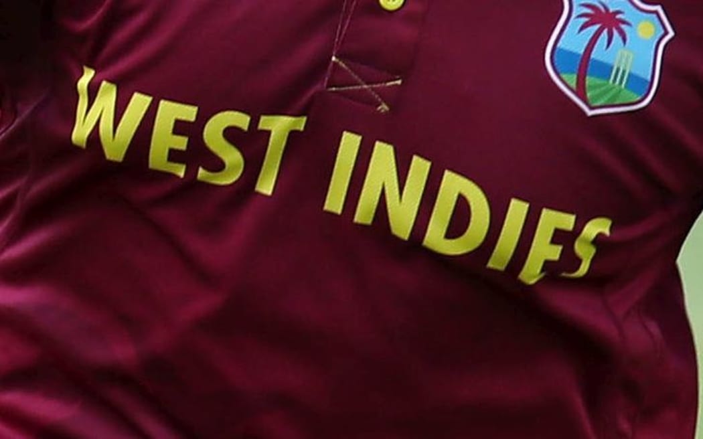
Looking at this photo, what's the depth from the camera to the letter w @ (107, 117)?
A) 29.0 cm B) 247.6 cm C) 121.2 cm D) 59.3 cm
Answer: C
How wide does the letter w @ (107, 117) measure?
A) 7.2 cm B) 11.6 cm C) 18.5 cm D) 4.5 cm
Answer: D
